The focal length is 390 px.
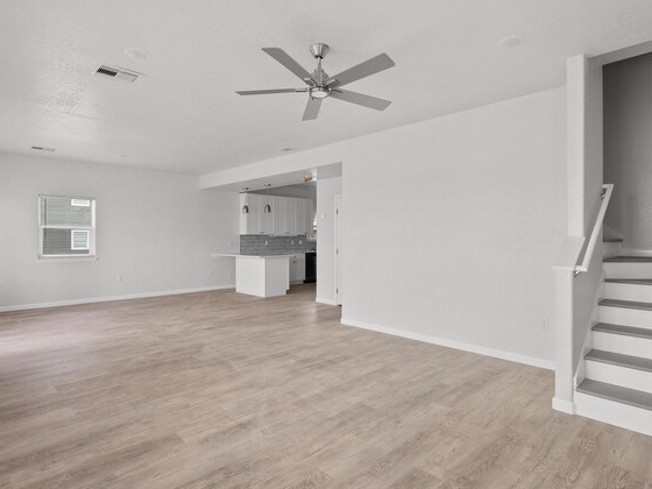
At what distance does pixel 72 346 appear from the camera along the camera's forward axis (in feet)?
16.1

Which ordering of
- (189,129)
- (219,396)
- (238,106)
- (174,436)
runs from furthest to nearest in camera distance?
(189,129)
(238,106)
(219,396)
(174,436)

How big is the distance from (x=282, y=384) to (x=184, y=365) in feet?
4.12

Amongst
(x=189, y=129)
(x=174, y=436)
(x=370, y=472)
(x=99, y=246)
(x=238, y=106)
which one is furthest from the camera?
(x=99, y=246)

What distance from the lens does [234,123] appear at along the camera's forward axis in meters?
5.24

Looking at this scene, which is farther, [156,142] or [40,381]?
[156,142]

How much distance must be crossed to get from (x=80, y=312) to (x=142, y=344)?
2947mm

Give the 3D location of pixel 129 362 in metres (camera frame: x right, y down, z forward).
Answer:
(-2.10, 1.27, 4.27)

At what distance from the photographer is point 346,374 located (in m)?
3.79

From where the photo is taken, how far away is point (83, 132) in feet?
18.9

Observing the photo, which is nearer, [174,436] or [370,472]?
[370,472]

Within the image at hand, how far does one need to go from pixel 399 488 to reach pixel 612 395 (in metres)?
1.82

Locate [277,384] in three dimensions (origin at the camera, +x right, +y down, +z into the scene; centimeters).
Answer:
(-43, 127, 356)

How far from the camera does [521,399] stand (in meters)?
3.15

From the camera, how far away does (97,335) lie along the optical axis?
5431mm

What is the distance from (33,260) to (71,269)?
2.11 feet

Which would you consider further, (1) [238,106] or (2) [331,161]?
(2) [331,161]

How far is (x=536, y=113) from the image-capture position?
3.91 metres

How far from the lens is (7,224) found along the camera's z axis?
7.23 m

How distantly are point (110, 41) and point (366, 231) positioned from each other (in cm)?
371

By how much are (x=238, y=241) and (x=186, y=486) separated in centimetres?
867

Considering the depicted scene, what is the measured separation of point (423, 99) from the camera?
4.16m

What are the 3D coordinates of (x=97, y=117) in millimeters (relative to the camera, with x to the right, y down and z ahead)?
(-2900, -1623, 5016)
